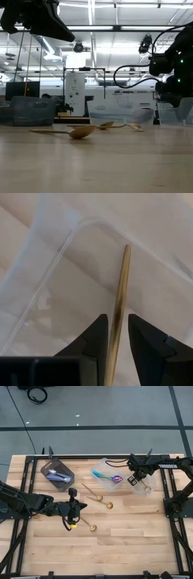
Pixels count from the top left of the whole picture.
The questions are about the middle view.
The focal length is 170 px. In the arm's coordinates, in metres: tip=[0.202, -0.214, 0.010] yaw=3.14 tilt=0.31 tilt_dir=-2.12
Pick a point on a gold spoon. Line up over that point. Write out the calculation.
Gold spoon: pixel (119, 308)
Spot straight below the gripper: (114, 313)
Offset right in the image ~ 0.004 m
Offset up in the image ~ 0.003 m
Image right, in the arm's axes = (cos(yaw), sin(yaw)) = (cos(3.14), sin(3.14)) = (-1.000, 0.002)
Image up, in the arm's axes = (-sin(yaw), cos(yaw)) = (-0.002, -1.000)
Move = offset right * image right + offset up * image up = 0.004 * (-1.000, 0.002) + 0.003 * (-0.002, -1.000) = (-0.004, -0.003) m
Target = tip + move = (0.202, -0.214) + (-0.004, -0.003) = (0.198, -0.217) m
Distance to move = sqrt((-0.004)**2 + (-0.003)**2) = 0.005 m
Already lined up (within 0.02 m)? 0.005 < 0.02, so yes
